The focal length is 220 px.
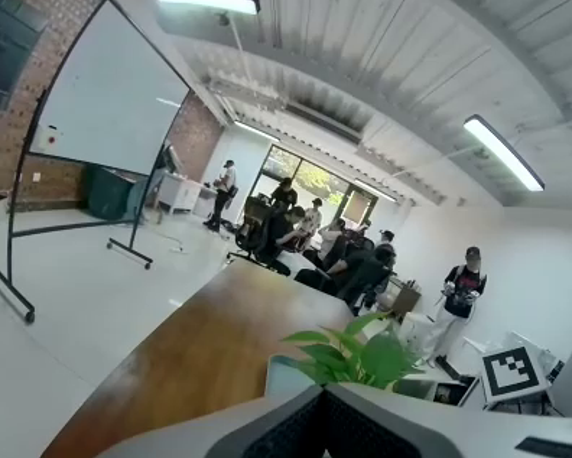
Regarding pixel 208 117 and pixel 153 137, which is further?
pixel 208 117

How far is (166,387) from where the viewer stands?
256 millimetres

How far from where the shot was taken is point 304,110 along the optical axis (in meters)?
3.657

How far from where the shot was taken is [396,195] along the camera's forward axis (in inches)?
187.32

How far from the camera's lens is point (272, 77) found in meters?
3.436

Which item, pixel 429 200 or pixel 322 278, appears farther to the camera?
pixel 429 200

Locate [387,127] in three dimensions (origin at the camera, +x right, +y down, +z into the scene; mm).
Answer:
(1556, -1686, 3201)

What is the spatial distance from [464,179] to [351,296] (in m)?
3.068

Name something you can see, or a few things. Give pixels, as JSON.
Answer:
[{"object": "plant", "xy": [358, 356]}]

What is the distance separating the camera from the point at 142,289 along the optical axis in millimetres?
1724

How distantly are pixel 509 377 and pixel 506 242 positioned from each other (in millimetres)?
3727

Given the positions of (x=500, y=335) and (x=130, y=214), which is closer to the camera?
(x=500, y=335)

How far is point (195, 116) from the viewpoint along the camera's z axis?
14.612ft

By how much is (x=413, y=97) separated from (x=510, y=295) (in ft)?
9.397

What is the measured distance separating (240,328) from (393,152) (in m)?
4.357

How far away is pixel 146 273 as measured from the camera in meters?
2.002

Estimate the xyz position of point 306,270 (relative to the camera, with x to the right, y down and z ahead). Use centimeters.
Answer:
(20.8, 42.5, 219.2)

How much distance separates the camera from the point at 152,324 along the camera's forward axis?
139.1cm
